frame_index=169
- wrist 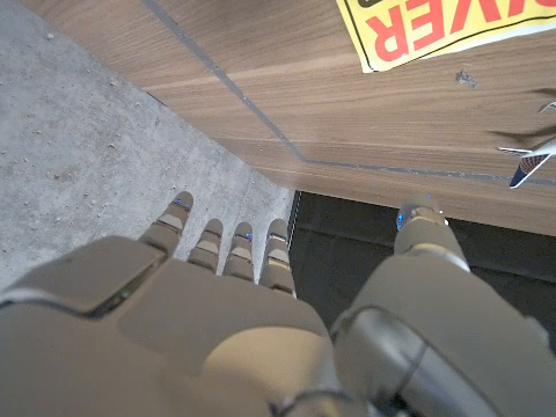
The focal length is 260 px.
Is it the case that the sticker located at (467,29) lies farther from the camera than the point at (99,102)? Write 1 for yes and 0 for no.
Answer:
0
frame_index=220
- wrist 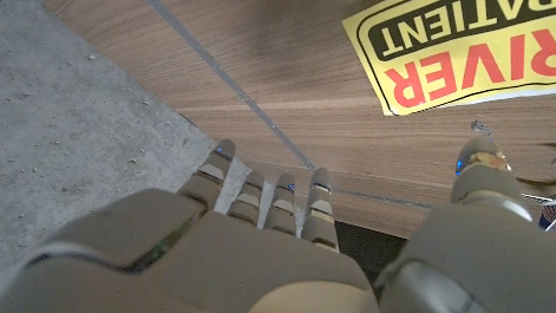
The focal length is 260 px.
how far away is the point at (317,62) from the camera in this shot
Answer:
The distance from the camera to the point at (317,62) is 24.3 cm.
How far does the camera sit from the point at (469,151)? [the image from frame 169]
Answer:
The picture puts the point at (469,151) at a depth of 33.8 cm.
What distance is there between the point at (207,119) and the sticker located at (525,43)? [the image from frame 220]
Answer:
Taking depth into account, the point at (207,119) and the sticker located at (525,43) are 43.2 cm apart.
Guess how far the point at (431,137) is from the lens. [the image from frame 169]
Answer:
The camera is separated from the point at (431,137) by 33.6 cm.
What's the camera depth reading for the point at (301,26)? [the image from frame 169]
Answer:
The point at (301,26) has a depth from the camera of 23.0 cm.
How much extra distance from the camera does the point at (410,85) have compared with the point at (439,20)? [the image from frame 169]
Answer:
Compared with the point at (439,20), the point at (410,85) is farther from the lens by 7.6 cm.
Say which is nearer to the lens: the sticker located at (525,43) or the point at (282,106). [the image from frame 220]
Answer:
Of the sticker located at (525,43) and the point at (282,106), the shallower in depth is the sticker located at (525,43).
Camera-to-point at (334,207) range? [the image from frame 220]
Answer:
The camera is separated from the point at (334,207) by 64.4 cm.
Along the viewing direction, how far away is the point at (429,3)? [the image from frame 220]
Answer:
The point at (429,3) is at a depth of 15.2 cm.
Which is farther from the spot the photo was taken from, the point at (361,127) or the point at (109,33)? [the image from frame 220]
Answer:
Of the point at (361,127) and the point at (109,33), the more distant from the viewpoint is the point at (109,33).
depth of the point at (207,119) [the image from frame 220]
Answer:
The point at (207,119) appears at a camera distance of 48.3 cm.
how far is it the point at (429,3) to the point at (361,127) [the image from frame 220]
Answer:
In the real scene, the point at (429,3) and the point at (361,127) are separated by 15.9 cm, point to point.
